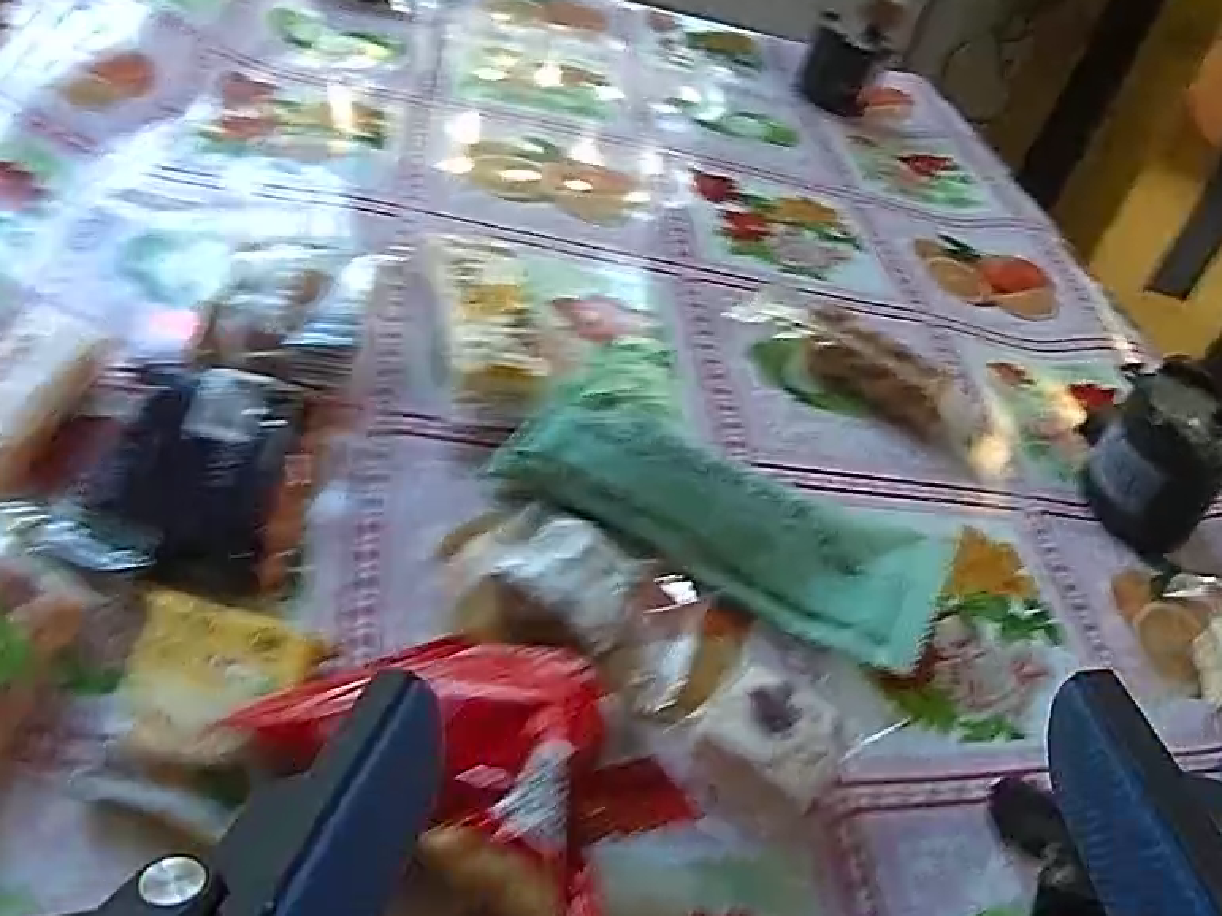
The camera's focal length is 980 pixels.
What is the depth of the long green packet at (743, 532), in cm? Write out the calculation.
Real size ≈ 13.6 cm
Endpoints: (512, 439), (934, 609)
Size in the image = √((934 − 512)² + (609 − 439)²) = 455 px
Depth = focal length × real size / size in the image = 980 × 13.6 / 455 = 29.3 cm
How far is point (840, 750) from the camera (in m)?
0.238
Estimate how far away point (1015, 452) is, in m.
0.407
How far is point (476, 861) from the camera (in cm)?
15.7
